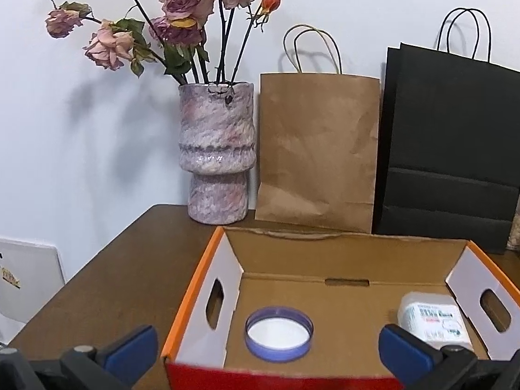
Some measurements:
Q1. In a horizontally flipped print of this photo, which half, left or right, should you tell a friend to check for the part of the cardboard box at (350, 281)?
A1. left

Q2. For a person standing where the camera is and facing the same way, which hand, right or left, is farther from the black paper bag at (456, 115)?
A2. left

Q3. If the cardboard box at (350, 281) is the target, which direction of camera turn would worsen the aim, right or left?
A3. left

